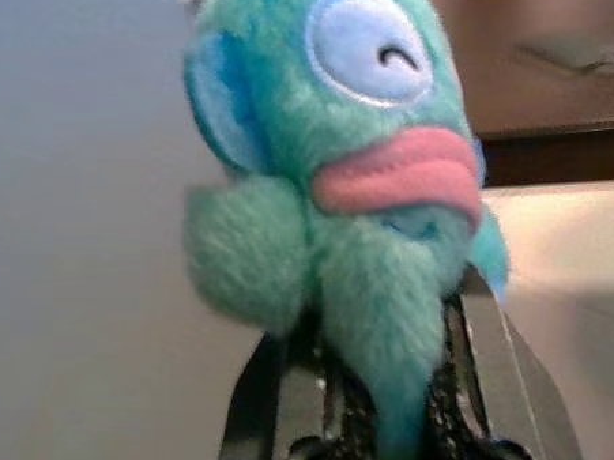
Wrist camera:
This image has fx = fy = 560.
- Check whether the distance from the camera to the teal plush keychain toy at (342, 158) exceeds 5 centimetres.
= Yes
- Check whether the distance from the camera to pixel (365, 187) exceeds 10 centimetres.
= No
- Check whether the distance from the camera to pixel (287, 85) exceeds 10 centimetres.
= No
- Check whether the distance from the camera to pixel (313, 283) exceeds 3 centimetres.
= Yes
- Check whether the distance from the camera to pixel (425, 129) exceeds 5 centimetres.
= Yes
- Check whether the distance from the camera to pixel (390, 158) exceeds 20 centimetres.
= No
